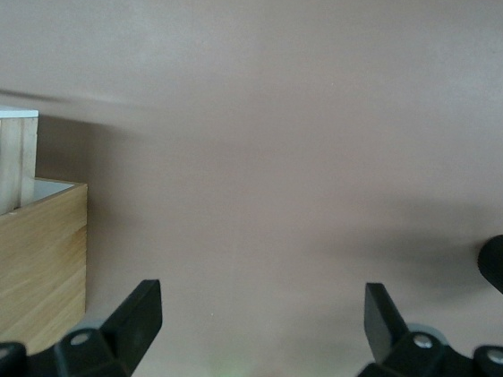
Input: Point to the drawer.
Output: (19, 162)
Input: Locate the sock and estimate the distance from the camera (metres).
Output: Not in the image
